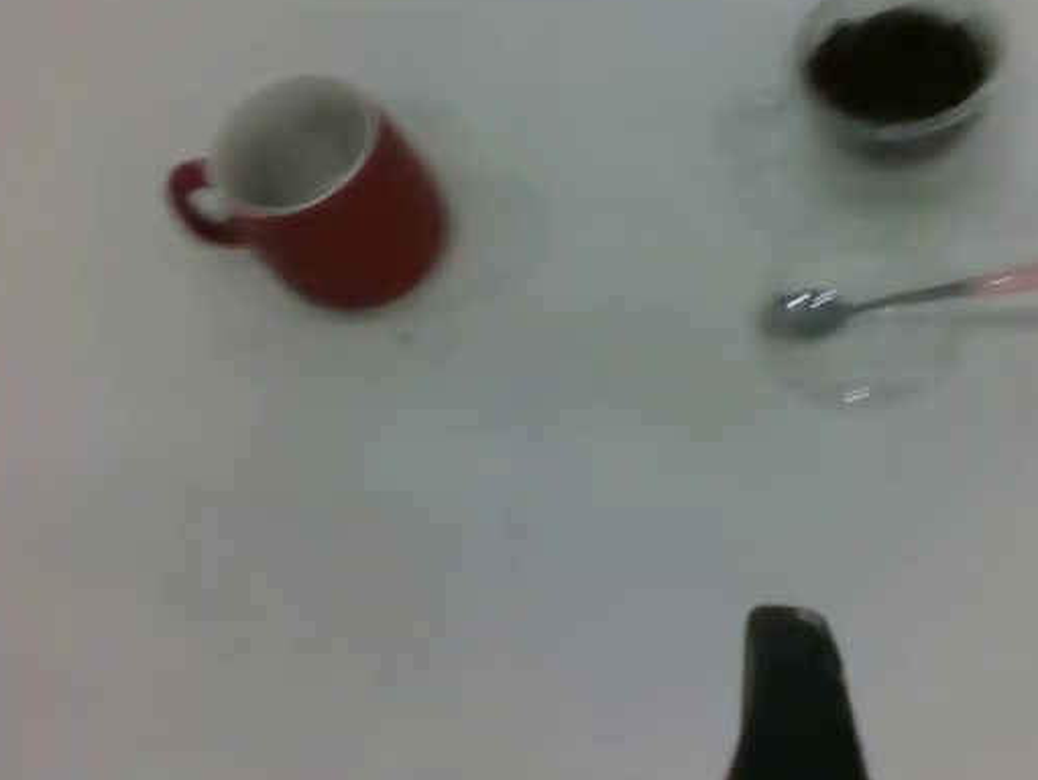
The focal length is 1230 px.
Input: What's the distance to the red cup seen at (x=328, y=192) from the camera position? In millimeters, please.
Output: about 523mm
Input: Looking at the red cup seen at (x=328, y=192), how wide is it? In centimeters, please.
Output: about 11.1cm
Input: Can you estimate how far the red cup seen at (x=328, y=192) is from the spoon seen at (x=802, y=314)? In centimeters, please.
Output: about 21.2cm
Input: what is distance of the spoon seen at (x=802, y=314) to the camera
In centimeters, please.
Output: about 54.7cm
